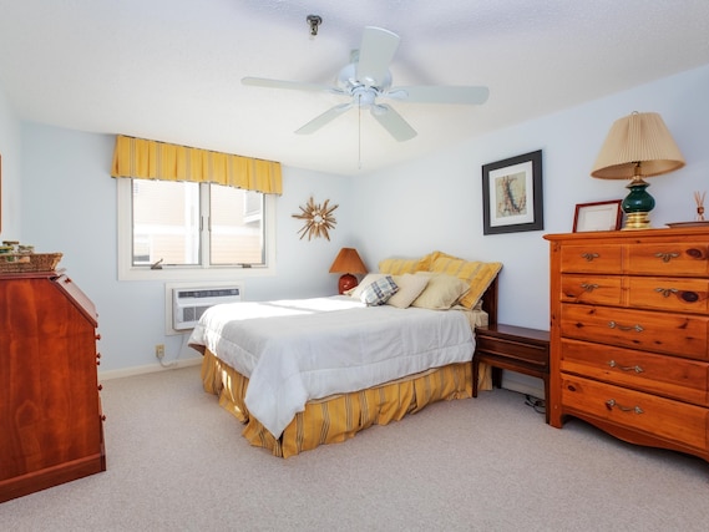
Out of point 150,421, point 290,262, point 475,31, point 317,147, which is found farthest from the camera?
point 290,262

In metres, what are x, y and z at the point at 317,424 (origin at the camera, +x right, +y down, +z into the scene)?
(-0.21, 0.91, 2.14)

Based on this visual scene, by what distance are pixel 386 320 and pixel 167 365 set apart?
246 centimetres

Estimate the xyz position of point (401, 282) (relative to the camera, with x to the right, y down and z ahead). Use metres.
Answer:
(0.42, 0.15, 3.32)

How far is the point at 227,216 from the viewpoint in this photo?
13.7ft

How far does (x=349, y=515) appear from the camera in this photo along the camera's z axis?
5.24 feet

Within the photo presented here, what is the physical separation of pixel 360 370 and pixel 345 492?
0.71m

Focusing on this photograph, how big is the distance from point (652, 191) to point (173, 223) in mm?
4072

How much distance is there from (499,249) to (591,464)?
178cm

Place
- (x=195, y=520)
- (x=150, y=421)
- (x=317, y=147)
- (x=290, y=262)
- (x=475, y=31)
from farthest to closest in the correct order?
(x=290, y=262) → (x=317, y=147) → (x=150, y=421) → (x=475, y=31) → (x=195, y=520)

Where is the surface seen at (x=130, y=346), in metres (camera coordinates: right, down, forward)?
(-2.12, 0.77, 3.55)

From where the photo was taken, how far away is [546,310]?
2.93 metres

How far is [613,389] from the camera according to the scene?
2089 millimetres

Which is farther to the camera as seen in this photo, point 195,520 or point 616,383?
point 616,383

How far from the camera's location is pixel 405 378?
2.60m

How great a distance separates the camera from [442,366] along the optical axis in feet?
9.29

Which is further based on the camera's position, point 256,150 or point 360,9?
point 256,150

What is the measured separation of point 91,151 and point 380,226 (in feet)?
9.82

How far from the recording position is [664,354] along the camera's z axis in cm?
191

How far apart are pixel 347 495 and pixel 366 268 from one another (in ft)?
10.7

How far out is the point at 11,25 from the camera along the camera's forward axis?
184 cm

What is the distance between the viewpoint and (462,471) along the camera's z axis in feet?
6.28

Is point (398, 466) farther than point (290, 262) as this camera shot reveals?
No
